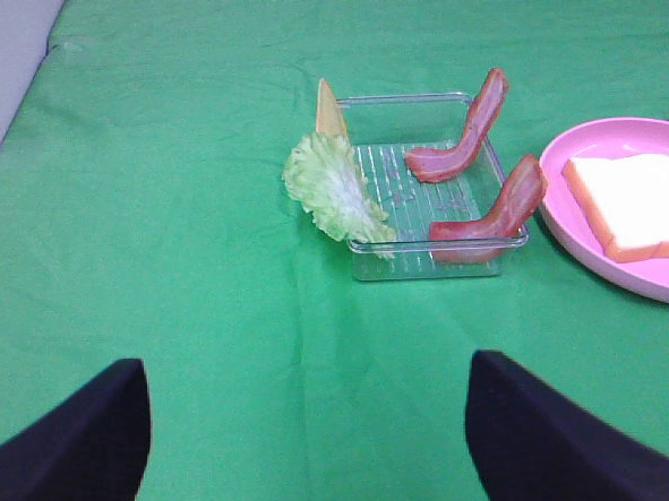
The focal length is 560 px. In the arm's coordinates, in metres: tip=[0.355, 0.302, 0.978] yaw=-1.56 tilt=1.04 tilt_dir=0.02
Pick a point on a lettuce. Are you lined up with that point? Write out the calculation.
Lettuce: at (323, 175)
Spot straight below the gripper: below the picture
Gap right in the picture ≈ 0.018 m
Gap up in the picture ≈ 0.267 m
Picture right, in the arm's axes = (cos(yaw), sin(yaw)) = (cos(-1.56), sin(-1.56)) = (0.011, -1.000)
Picture up, in the arm's axes = (-sin(yaw), cos(yaw)) = (1.000, 0.011)
Move = gap right × picture right + gap up × picture up = 0.018 × (0.011, -1.000) + 0.267 × (1.000, 0.011) = (0.267, -0.015) m
New position = tip + move = (0.355, 0.302) + (0.267, -0.015) = (0.622, 0.287) m
Length of the move = √(0.267² + (-0.015)²) = 0.267 m
Lined up (within 0.02 m)? 0.267 ≥ 0.02, so no
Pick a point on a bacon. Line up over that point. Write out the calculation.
Bacon: at (434, 164)
Spot straight below the gripper: below the picture
Gap right in the picture ≈ 0.128 m
Gap up in the picture ≈ 0.345 m
Picture right, in the arm's axes = (cos(yaw), sin(yaw)) = (cos(-1.56), sin(-1.56)) = (0.011, -1.000)
Picture up, in the arm's axes = (-sin(yaw), cos(yaw)) = (1.000, 0.011)
Move = gap right × picture right + gap up × picture up = 0.128 × (0.011, -1.000) + 0.345 × (1.000, 0.011) = (0.346, -0.124) m
New position = tip + move = (0.355, 0.302) + (0.346, -0.124) = (0.701, 0.178) m
Length of the move = √(0.346² + (-0.124)²) = 0.368 m
Lined up to begin with (within 0.02 m)? 0.368 ≥ 0.02, so no
